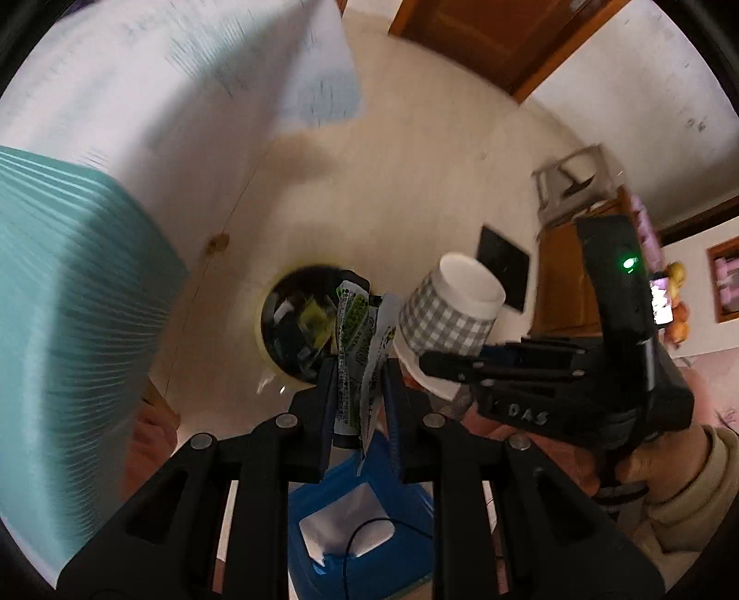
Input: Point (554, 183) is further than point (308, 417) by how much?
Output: The range offset of point (554, 183) beyond point (308, 417) is 91.4 cm.
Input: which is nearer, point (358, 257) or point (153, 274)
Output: Point (358, 257) and point (153, 274) differ in depth, and the closer of them is point (153, 274).
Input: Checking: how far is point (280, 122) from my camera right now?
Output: Point (280, 122) lies at roughly 26.8 cm from the camera.
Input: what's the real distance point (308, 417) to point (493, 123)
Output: Point (308, 417) and point (493, 123) are 151.9 cm apart.
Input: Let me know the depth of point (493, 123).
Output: From the viewpoint of this photo, point (493, 123) is 113.0 cm away.
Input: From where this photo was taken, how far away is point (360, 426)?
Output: The range from the camera to point (360, 426) is 11.8 cm.
